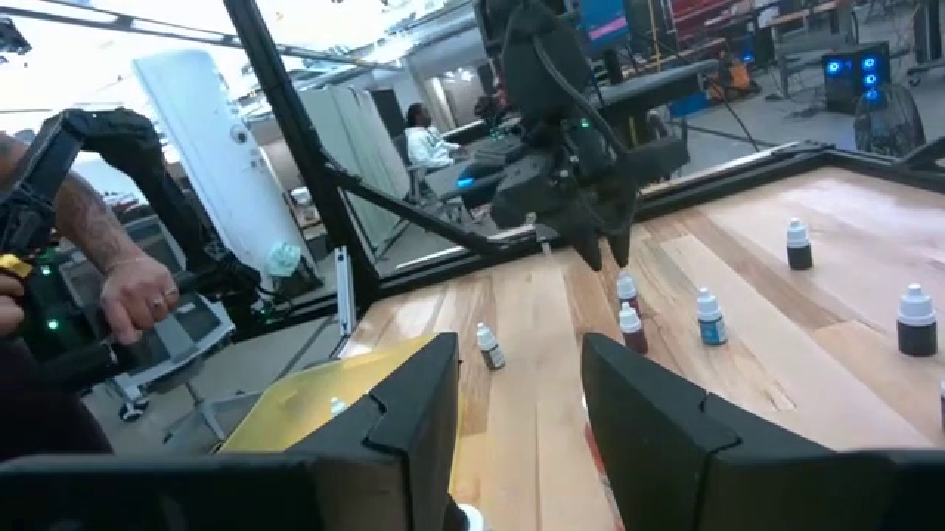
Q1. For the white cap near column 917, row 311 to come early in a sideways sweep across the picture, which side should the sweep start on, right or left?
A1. right

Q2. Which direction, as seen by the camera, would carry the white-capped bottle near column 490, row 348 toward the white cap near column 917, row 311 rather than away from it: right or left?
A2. right

